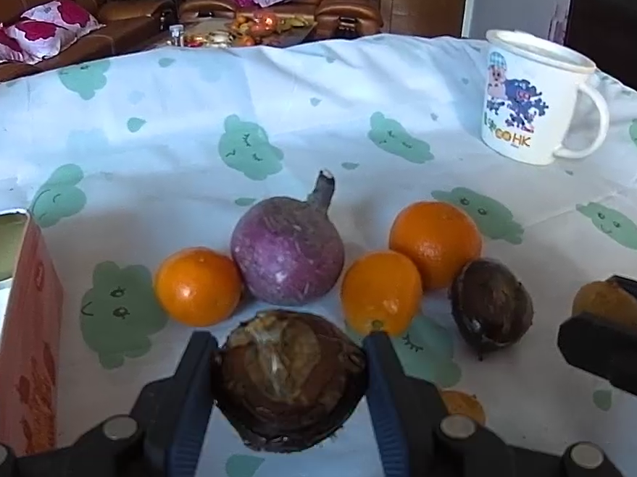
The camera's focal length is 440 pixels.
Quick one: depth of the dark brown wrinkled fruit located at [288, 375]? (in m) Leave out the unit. 0.101
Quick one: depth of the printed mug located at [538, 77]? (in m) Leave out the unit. 0.286
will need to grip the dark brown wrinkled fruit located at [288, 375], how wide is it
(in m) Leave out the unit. 0.037
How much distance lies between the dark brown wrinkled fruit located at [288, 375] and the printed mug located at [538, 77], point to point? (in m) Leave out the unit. 0.305
